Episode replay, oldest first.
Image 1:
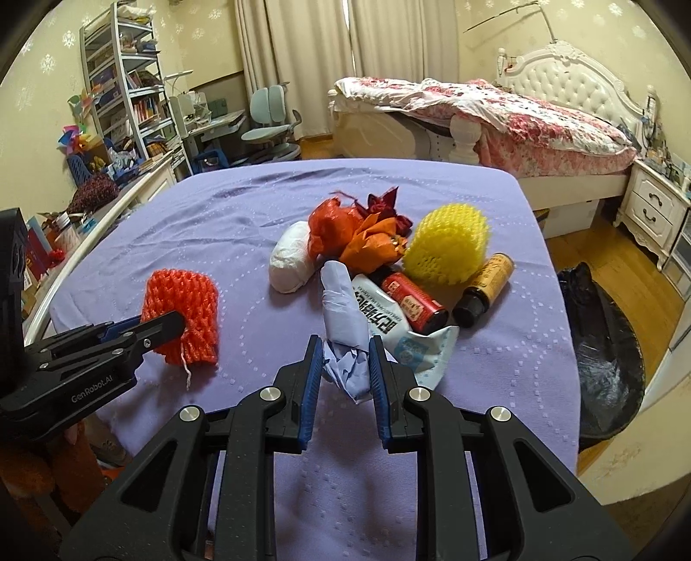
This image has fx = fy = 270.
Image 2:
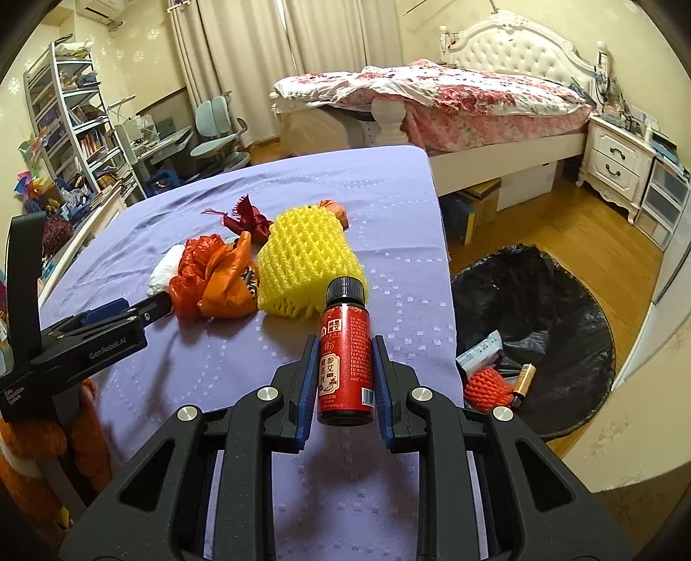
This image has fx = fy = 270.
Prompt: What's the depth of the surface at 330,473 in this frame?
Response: approximately 10.4 centimeters

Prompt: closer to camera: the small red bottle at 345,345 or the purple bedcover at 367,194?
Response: the small red bottle

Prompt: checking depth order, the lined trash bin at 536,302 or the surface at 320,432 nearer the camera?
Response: the surface at 320,432

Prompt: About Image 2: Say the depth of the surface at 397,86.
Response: approximately 53.5 centimeters

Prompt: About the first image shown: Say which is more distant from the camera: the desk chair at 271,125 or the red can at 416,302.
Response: the desk chair

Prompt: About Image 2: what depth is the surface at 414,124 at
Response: approximately 62.6 centimeters

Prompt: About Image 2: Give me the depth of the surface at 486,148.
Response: approximately 81.9 centimeters

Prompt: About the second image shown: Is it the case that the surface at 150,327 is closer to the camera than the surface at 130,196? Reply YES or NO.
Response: YES

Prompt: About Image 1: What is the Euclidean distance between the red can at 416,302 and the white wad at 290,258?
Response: approximately 10.4 centimeters

